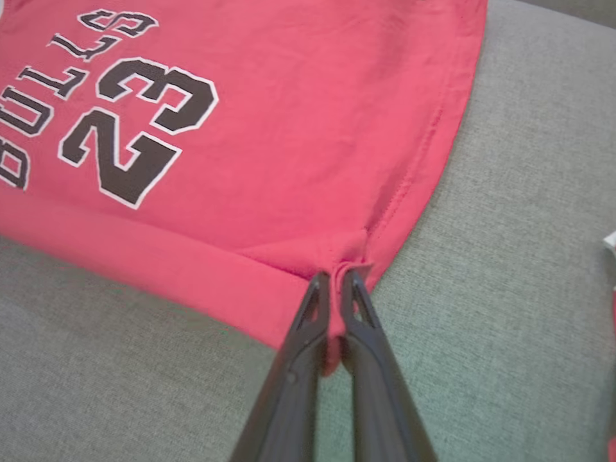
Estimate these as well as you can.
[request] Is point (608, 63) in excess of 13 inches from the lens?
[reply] Nope.
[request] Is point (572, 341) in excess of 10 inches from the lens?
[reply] Nope.
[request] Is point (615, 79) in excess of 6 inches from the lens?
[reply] Yep.
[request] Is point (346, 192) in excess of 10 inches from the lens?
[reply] Nope.
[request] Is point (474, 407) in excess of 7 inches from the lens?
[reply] Nope.
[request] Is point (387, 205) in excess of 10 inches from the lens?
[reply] Nope.
